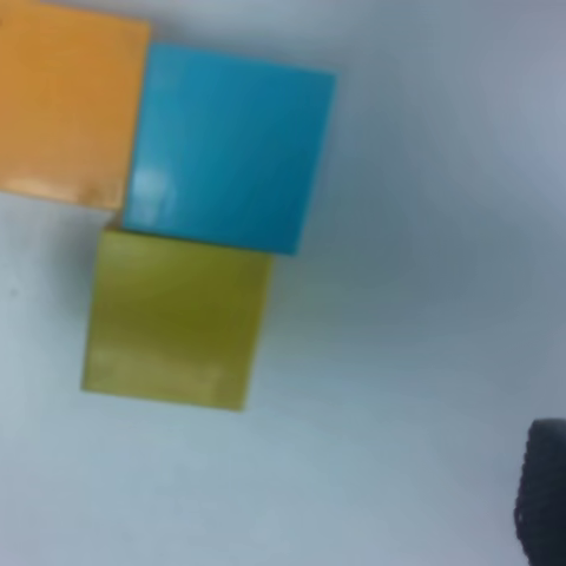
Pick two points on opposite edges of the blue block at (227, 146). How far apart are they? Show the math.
Real span ≈ 3.9 cm
Endpoints: (210, 242), (244, 60)
Span in the image = sqrt((244 - 210)^2 + (242 - 60)^2) = 185 px
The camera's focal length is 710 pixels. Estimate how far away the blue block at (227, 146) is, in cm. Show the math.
Depth = focal length * real span / span in the image = 710 * 3.9 / 185 = 15.0 cm
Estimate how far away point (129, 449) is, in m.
0.20
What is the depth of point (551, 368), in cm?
19.1
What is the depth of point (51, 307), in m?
0.19
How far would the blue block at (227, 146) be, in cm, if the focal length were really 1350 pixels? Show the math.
Depth = focal length * real span / span in the image = 1350 * 3.9 / 185 = 28.5 cm
